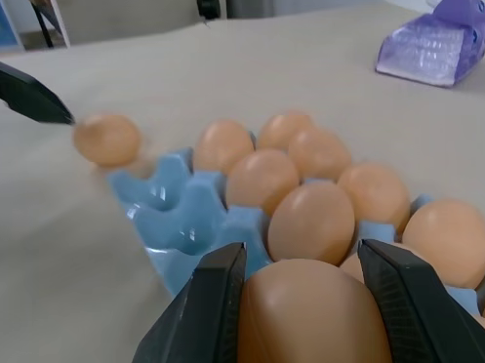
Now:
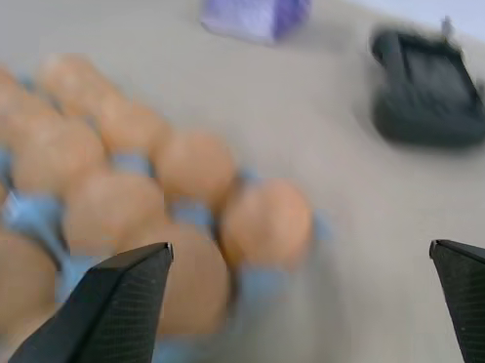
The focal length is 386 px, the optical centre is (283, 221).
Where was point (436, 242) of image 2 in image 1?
on the gripper
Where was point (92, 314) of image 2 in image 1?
on the gripper
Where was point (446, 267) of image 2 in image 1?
on the gripper
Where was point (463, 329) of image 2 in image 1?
on the gripper
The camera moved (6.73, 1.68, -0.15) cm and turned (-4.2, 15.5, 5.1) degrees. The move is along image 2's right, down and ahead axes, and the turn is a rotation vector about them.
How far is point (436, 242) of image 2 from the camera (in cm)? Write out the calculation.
In image 1: it moves with the camera, so can't triangulate
Estimated depth ≈ 10.4 cm
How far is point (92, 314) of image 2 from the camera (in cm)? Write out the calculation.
In image 1: it moves with the camera, so can't triangulate
Estimated depth ≈ 6.2 cm
